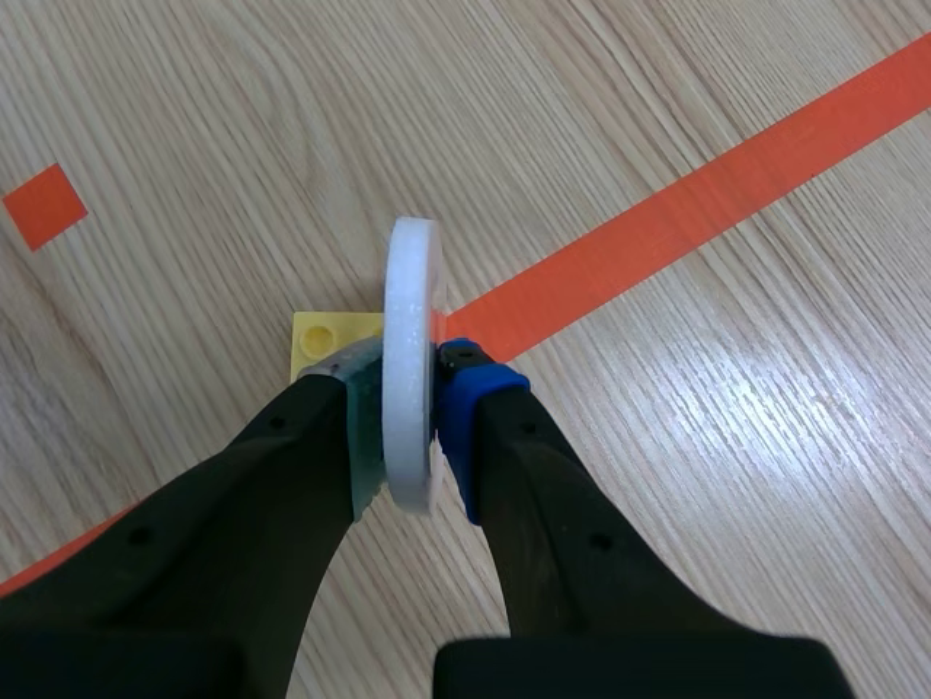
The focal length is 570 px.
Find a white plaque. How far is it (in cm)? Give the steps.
Location: (410, 291)
Endpoints: (412, 511), (415, 219)
Size in pixels = sqrt((415 - 412)**2 + (511 - 219)**2) = 292 px
Real size ~ 5.3 cm
Distance from the camera = focal length * real size / size in pixels = 570 * 5.3 / 292 = 10.3 cm
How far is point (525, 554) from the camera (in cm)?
7.7
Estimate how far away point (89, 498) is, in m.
0.159
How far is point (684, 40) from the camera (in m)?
0.175
